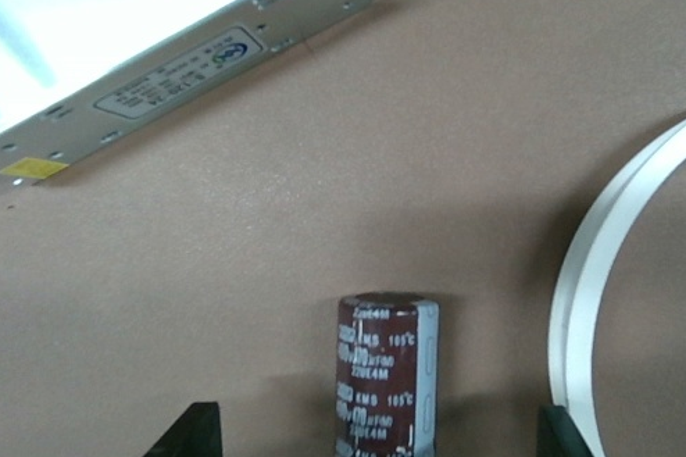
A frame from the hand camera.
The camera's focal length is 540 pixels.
1. In the gripper's frame, what is the left/right and up/down move toward the dark brown electrolytic capacitor seen at (385, 382)? Use a full sentence.
Aiming the tool tip at the dark brown electrolytic capacitor seen at (385, 382) without moving forward requires 0.3 cm to the right and 2.3 cm up.
2. Guess how far the dark brown electrolytic capacitor seen at (385, 382) is from the lens. Use a full sentence.
From the viewpoint of this photo, the dark brown electrolytic capacitor seen at (385, 382) is 14.6 cm away.
